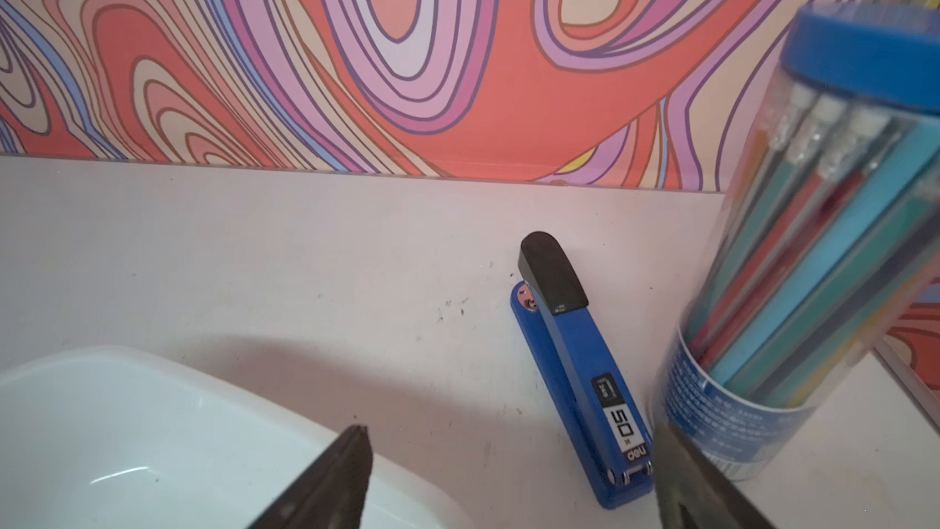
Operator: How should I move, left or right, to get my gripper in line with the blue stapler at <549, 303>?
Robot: right
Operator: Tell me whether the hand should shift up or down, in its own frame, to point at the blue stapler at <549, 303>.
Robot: down
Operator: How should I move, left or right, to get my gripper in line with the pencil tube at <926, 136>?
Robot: right
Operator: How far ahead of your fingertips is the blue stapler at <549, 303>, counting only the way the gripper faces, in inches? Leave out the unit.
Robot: 5.1
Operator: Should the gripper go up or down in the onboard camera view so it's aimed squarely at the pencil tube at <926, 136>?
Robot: up
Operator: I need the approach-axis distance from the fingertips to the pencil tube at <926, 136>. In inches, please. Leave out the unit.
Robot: 1.3
